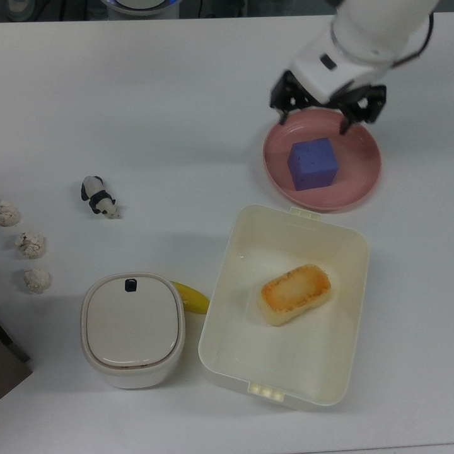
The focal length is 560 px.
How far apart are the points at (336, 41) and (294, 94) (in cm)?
16.2
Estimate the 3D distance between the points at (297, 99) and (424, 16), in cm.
23.3
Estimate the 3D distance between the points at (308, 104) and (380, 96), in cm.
9.5
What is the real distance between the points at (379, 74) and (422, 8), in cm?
11.2
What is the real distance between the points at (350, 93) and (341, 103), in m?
0.02
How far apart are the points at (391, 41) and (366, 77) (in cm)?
5.6
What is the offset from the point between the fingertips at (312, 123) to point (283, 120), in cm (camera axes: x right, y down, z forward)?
-4.7, 0.0, -1.8
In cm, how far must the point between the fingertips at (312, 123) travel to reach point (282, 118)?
5.3
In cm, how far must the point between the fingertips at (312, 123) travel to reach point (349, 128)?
5.4
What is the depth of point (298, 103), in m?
0.78
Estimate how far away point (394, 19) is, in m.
0.56
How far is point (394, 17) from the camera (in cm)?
56.3
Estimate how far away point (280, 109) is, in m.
0.81
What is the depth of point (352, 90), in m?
0.70
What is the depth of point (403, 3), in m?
0.55
